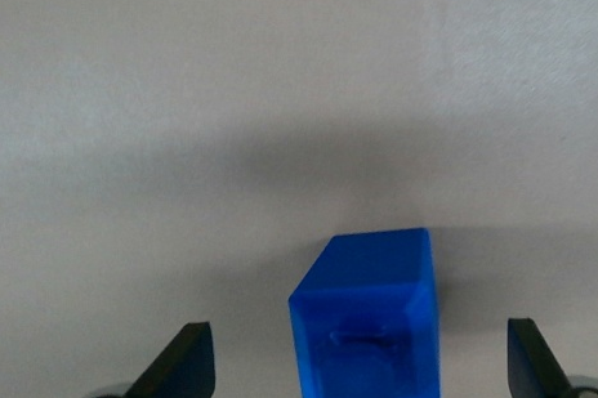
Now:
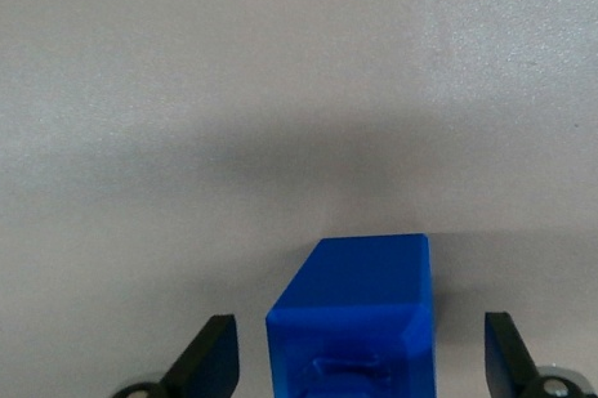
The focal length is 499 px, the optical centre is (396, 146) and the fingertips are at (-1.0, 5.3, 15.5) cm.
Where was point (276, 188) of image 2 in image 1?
[293, 189]
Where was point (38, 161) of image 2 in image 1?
[83, 160]
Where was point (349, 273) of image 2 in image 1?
[360, 263]
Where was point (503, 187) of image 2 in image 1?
[498, 190]
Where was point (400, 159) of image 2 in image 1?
[406, 164]
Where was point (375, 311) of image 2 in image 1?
[383, 293]
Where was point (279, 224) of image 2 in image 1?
[296, 221]
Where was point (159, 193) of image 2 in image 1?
[190, 191]
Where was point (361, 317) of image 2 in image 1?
[371, 298]
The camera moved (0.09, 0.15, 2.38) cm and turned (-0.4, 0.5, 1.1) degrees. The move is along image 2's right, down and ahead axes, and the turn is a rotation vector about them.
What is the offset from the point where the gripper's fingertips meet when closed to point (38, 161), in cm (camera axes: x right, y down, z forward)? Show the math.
Match in image 1: (83, 160)
Lens distortion: small
Corrected for the turn = (83, 160) rotated by (0.4, -0.5, -1.1) degrees = (77, 163)
Shift in x = 77 - 38 = 39 px
Pixels from centre = 77 - 396 = -319 px
Depth = (focal length * move right - pixels from centre * move ahead) / shift = (499 * 0.09 - (-319) * 2.38) / 39 = (44.91 - (-759.22)) / 39 = 804.13 / 39 = 20.6 cm
Right of the camera: about -15.0 cm
Down from the camera: about 0.6 cm
Offset = (right, down, depth) - fingertips = (-15.0, 0.6, 20.6) - (-1.0, 5.3, 15.5) = (-14.0, -4.7, 5.1) cm
Between the fingers? no
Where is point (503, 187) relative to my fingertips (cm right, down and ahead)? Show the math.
Match in image 1: (498, 190)
Lens distortion: small
Corrected for the turn = (498, 190) rotated by (0.4, -0.5, -1.1) degrees = (494, 184)
Shift in x = 494 - 503 = -9 px, too small to triangulate
Depth by eye: about 19.7 cm
Right of the camera = (x - centre x) * depth / focal length = (503 - 396) * 19.7 / 499 = 4.2 cm
Down from the camera = (y - centre y) * depth / focal length = (187 - 146) * 19.7 / 499 = 1.6 cm
Offset = (right, down, depth) - fingertips = (4.2, 1.6, 19.7) - (-1.0, 5.3, 15.5) = (5.2, -3.7, 4.2) cm
Between the fingers? no
